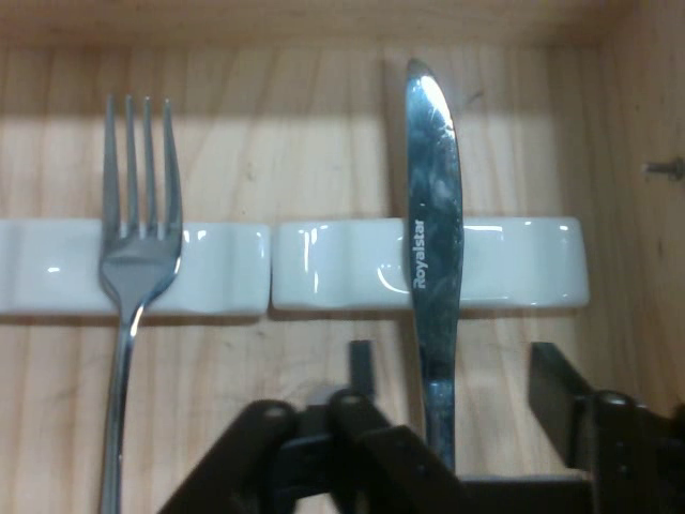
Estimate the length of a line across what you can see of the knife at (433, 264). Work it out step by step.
Physical size: about 1.8 cm
Edge pixels: (409, 265), (462, 264)
Size in pixels = sqrt((462 - 409)^2 + (265 - 264)^2) = 53 px
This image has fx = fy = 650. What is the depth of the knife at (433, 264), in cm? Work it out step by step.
Depth = focal length * physical size / size in pixels = 650 * 1.8 / 53 = 22.1 cm
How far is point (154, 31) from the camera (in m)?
0.24
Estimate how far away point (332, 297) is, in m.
0.22
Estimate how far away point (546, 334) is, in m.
0.23
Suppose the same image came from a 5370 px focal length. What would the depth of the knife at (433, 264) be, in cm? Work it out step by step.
Depth = focal length * physical size / size in pixels = 5370 * 1.8 / 53 = 182.4 cm
